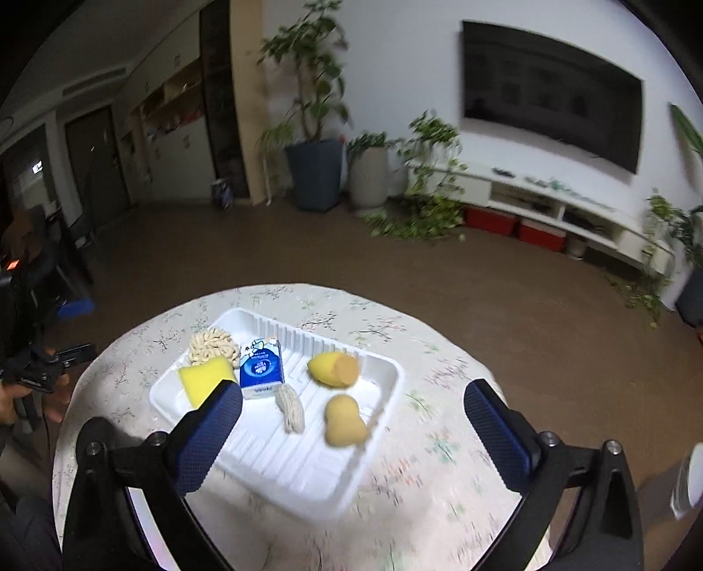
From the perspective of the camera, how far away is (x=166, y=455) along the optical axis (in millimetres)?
56

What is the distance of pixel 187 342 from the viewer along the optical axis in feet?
1.200

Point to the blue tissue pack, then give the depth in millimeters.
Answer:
(261, 366), 298 millimeters

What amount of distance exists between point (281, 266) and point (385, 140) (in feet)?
3.590

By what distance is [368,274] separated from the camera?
4.246ft

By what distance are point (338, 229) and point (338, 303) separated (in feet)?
4.434

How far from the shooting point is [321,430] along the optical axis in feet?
0.864

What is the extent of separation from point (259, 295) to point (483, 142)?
5.707 ft

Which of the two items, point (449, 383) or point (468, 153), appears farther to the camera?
point (468, 153)

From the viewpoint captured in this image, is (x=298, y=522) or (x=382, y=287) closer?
(x=298, y=522)

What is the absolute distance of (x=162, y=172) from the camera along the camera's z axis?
2.541 m

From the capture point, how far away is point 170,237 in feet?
6.365

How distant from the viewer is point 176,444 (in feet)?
0.200

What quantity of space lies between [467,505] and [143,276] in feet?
6.908

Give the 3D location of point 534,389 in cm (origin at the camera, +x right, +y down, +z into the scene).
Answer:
(63.5, 29.5, 75.1)

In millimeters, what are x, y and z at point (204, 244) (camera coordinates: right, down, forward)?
(-1072, -438, 1717)

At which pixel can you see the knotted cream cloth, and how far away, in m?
(215,345), 0.317 m

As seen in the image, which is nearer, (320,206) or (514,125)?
(514,125)

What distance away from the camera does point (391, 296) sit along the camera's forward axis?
116.6 cm

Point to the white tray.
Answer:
[387, 373]

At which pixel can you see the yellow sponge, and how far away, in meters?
(206,377), 0.270 meters
